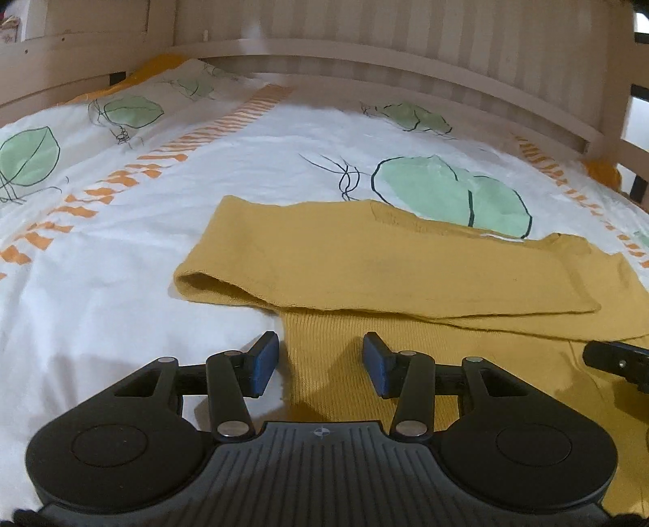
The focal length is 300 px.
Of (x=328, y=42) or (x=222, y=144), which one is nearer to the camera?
(x=222, y=144)

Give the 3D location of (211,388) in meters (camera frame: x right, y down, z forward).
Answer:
(-0.031, 0.033, 0.077)

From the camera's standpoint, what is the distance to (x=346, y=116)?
0.663 meters

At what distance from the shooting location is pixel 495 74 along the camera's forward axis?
0.810 m

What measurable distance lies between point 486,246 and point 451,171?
0.247m

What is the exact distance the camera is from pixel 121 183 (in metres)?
0.299

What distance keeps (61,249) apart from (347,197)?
11.65 inches

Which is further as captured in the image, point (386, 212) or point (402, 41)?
point (402, 41)

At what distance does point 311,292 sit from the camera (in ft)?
0.551

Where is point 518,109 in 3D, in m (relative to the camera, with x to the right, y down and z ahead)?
(0.773, -0.632, 0.860)

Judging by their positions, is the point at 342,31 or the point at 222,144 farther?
the point at 342,31

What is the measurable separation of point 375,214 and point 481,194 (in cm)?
20.5

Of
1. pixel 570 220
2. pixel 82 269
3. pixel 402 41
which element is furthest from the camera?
pixel 402 41

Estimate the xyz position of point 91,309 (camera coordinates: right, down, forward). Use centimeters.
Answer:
(-14.0, 2.3, 14.3)

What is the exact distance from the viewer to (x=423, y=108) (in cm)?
84.8

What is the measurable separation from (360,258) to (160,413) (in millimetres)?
159

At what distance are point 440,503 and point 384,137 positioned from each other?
611mm

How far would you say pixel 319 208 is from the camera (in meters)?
0.267

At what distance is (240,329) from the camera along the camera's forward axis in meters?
0.154

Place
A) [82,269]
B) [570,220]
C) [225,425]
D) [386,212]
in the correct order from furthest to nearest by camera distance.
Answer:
[570,220]
[386,212]
[82,269]
[225,425]

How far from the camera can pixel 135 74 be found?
2.165ft

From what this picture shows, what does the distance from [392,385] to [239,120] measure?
2.050ft

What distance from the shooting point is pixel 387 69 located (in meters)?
0.882
